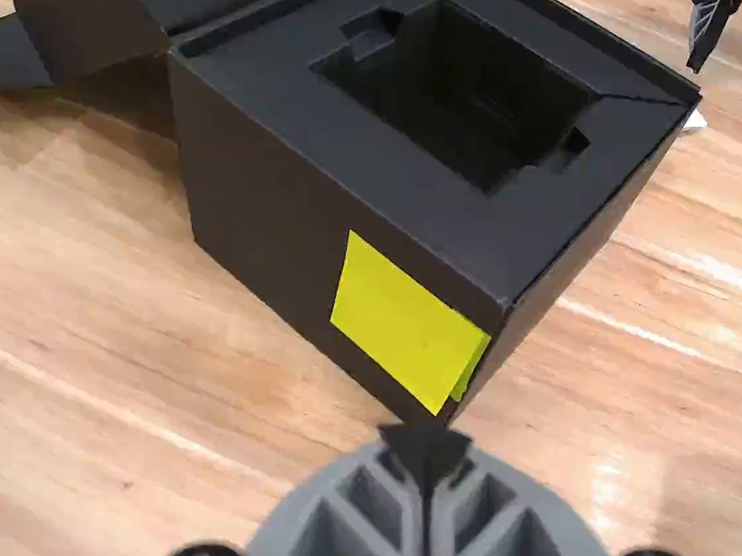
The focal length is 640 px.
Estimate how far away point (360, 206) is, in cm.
28.5
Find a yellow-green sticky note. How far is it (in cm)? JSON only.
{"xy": [407, 330], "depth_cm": 31.6}
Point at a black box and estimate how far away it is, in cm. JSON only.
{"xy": [483, 135], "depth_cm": 44.2}
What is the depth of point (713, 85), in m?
0.68
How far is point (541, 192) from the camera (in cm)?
30.8
